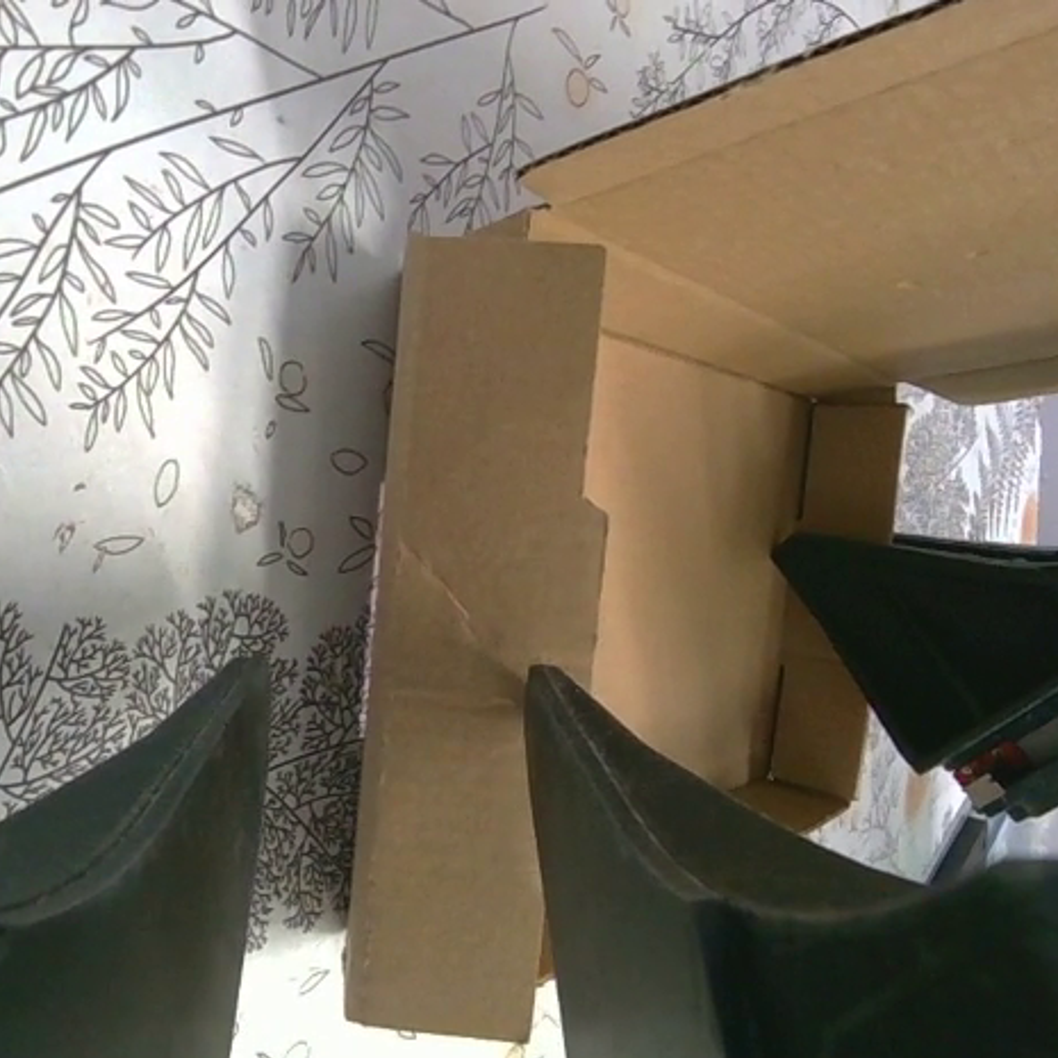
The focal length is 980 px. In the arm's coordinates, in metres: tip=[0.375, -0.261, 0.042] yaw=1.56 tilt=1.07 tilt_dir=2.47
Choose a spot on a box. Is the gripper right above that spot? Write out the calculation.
Box: at (1031, 199)
Spot straight below the gripper: (386, 676)
Error right in the image ≈ 0.075 m
Error up in the image ≈ 0.076 m
Image right, in the arm's axes = (cos(yaw), sin(yaw)) = (cos(1.56), sin(1.56)) = (0.011, 1.000)
Image up, in the arm's axes = (-sin(yaw), cos(yaw)) = (-1.000, 0.011)
Move = error right × image right + error up × image up = 0.075 × (0.011, 1.000) + 0.076 × (-1.000, 0.011) = (-0.075, 0.076) m
New position = tip + move = (0.375, -0.261) + (-0.075, 0.076) = (0.300, -0.185) m
Distance to move = √((-0.075)² + 0.076²) = 0.107 m
Lined up (within 0.02 m)? 0.107 ≥ 0.02, so no
